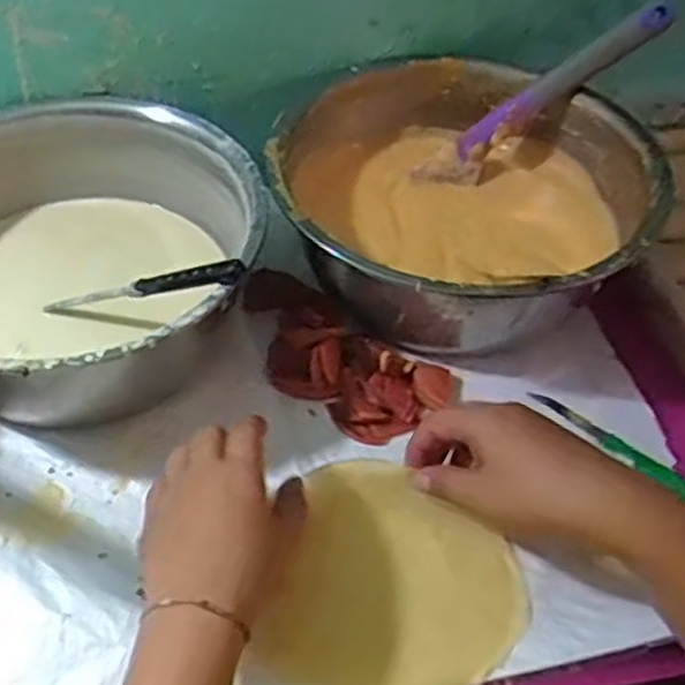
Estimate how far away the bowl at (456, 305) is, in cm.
69.7
